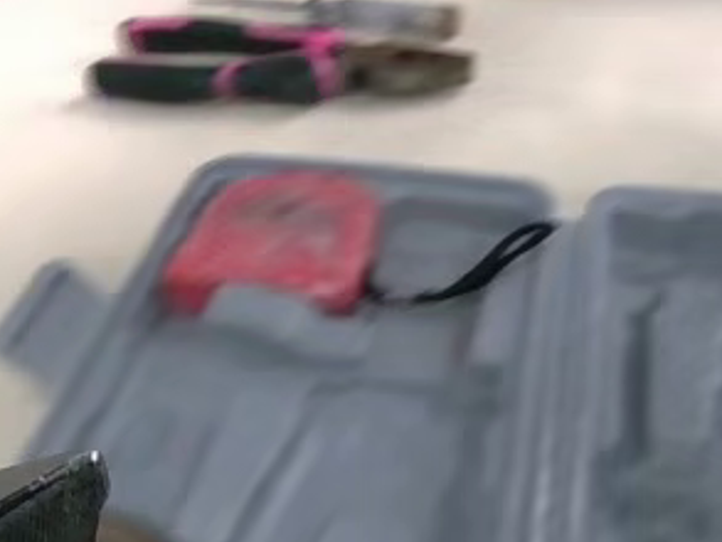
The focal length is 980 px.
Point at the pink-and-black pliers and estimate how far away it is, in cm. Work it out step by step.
Position in the image: (277, 65)
Endpoints: (107, 59), (472, 65)
Span in pixels = √((472 - 107)² + (65 - 59)²) = 365 px
Actual span ≈ 14.8 cm
Distance = focal length × actual span / span in pixels = 980 × 14.8 / 365 = 39.7 cm
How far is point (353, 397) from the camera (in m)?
0.266
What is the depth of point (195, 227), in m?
0.306
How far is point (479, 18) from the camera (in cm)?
43.8
